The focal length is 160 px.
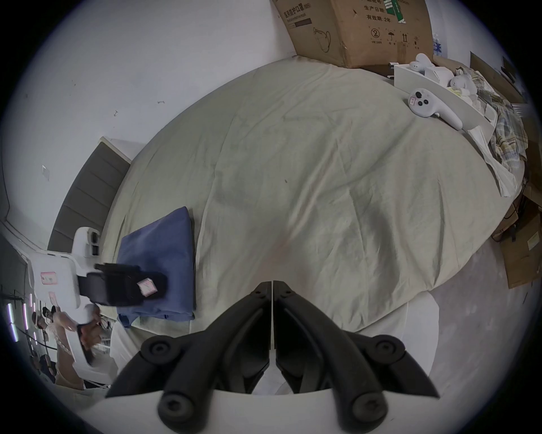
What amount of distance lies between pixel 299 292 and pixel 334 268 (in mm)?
43

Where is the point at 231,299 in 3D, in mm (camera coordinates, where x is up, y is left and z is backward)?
(-99, 47, -173)

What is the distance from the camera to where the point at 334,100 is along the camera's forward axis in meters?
0.27

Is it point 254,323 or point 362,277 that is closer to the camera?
point 254,323

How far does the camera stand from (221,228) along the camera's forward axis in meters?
0.22

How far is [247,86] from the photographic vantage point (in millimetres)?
508

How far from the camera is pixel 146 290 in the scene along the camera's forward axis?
0.506 feet

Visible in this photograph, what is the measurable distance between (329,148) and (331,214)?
0.11 meters

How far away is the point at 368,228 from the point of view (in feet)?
0.49

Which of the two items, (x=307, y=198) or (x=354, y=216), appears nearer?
(x=354, y=216)

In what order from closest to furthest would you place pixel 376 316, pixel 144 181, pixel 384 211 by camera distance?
pixel 376 316
pixel 384 211
pixel 144 181

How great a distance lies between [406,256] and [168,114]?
133.2 centimetres

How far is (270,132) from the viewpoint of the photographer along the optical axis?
28.2 cm

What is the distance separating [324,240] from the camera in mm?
164

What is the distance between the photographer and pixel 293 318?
0.219 feet

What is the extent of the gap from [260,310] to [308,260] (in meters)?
0.10

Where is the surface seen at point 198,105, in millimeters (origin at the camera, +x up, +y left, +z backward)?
(603, 390, -674)

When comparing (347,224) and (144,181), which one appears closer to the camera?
(347,224)

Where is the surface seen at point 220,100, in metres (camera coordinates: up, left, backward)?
(0.493, 0.214, -0.541)

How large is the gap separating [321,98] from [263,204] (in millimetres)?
287

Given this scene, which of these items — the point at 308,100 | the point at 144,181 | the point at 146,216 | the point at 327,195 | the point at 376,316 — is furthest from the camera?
the point at 144,181

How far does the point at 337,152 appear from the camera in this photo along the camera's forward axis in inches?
8.08

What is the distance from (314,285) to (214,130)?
0.45m
